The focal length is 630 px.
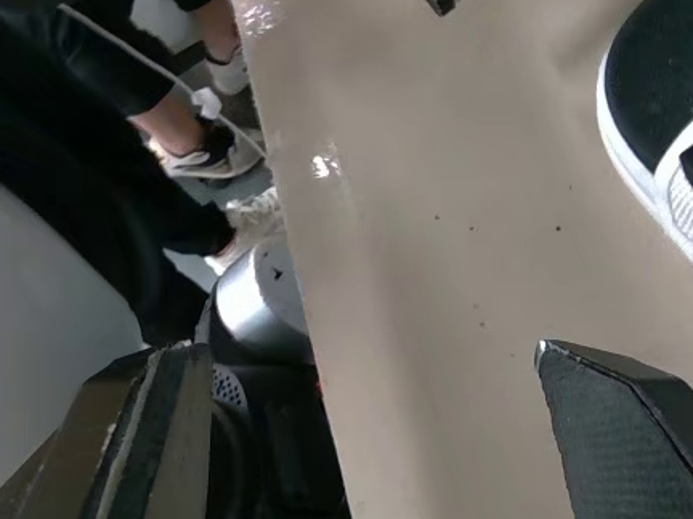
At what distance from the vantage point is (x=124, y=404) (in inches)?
2.78

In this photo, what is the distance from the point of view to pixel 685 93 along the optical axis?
15.1 centimetres

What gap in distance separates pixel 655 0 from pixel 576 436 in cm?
12.4

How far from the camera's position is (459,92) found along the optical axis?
0.683 feet

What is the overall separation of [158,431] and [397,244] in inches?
5.42

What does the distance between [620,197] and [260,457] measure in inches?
7.91

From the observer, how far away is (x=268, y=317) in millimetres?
350

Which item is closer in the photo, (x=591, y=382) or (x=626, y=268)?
(x=591, y=382)

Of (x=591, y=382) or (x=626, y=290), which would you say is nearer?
(x=591, y=382)

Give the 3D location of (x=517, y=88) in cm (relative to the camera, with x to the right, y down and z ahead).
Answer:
(5.2, -5.2, 19.7)

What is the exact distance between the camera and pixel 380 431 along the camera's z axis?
0.579 feet

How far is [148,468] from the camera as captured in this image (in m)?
0.063

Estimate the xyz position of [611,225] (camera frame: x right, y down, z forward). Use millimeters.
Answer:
(69, -9, 168)

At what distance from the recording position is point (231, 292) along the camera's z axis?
368 mm

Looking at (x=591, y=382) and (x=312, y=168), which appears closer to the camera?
(x=591, y=382)

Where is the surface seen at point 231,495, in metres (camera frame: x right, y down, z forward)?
(-0.053, 0.108, 0.278)

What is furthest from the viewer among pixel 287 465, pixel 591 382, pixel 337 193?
pixel 287 465

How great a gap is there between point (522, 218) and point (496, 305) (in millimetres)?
26

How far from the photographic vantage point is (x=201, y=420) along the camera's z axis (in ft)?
0.285

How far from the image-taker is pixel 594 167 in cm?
17.6

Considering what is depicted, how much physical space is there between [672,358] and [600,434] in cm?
7.6

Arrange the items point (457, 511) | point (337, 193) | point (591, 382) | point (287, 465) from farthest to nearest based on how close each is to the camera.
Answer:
point (287, 465)
point (337, 193)
point (457, 511)
point (591, 382)

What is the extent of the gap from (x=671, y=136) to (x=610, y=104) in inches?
0.78
